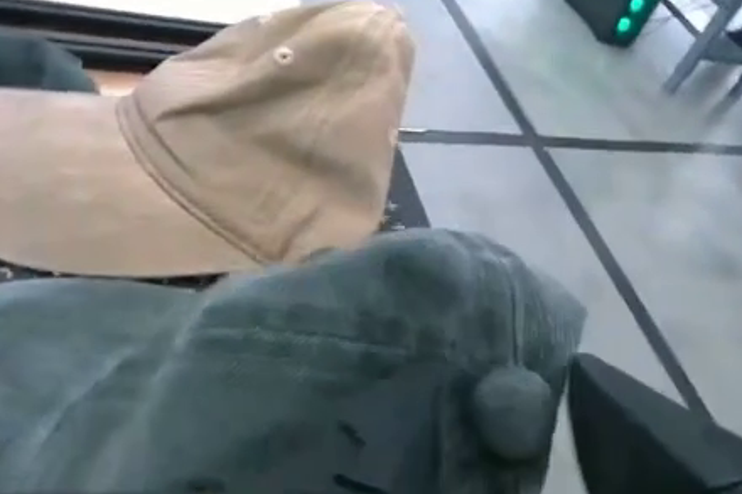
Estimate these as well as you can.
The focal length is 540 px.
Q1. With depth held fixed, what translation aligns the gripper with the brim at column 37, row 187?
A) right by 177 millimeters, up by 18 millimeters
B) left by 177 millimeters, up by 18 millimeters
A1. B

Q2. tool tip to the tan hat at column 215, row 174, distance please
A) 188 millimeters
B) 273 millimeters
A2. A

